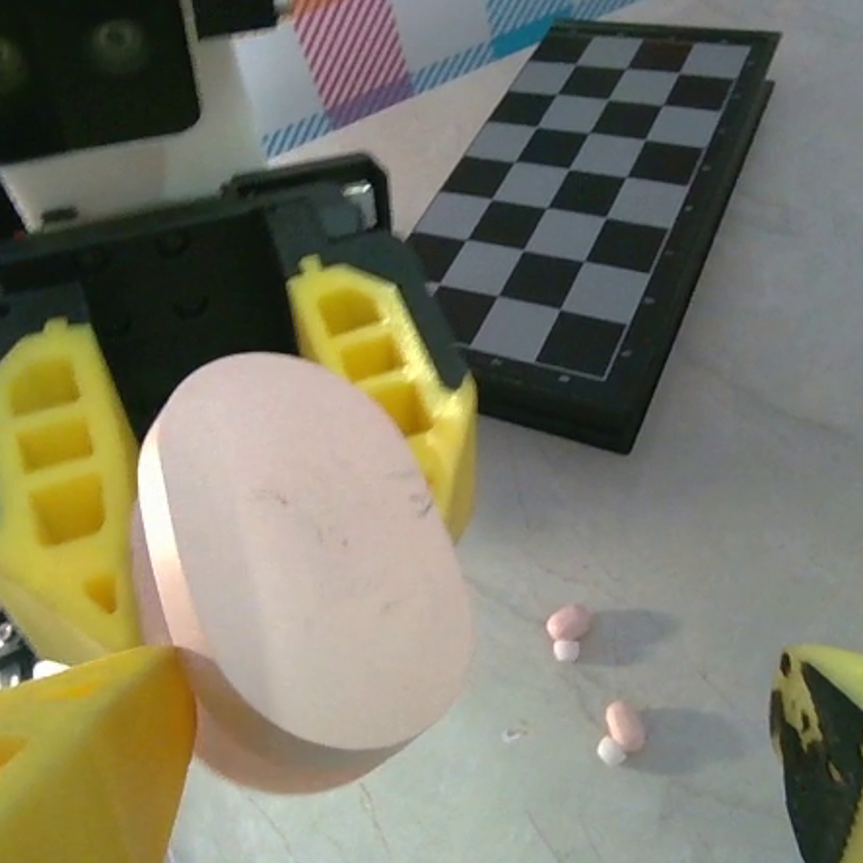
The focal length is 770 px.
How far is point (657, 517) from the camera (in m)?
0.398
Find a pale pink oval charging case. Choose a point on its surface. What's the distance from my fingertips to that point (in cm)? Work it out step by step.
Where the fingertips would meet: pixel (483, 687), depth ≈ 9.3 cm
Pale pink oval charging case: pixel (296, 566), depth ≈ 9.7 cm
Forward = object depth − fingertip depth = 9.7 − 9.3 = 0.4 cm
Right of the fingertips ≈ -2.4 cm
Down from the fingertips ≈ -1.4 cm
Total distance = √(forward² + right² + down²) = √(0.4² + (-2.4)² + (-1.4)²) = 2.8 cm
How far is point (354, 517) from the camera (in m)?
0.105
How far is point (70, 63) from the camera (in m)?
0.117
